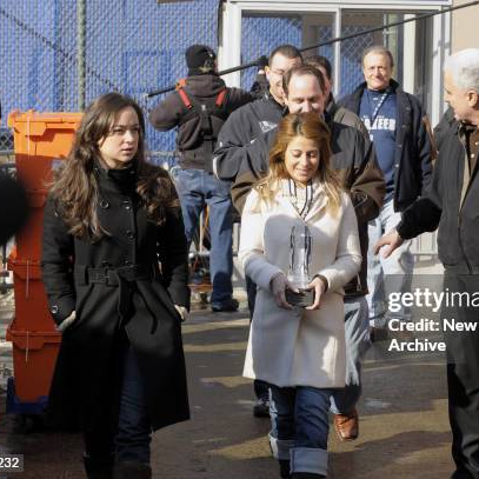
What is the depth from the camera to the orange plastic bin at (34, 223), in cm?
682.8
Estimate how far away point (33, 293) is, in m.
6.895
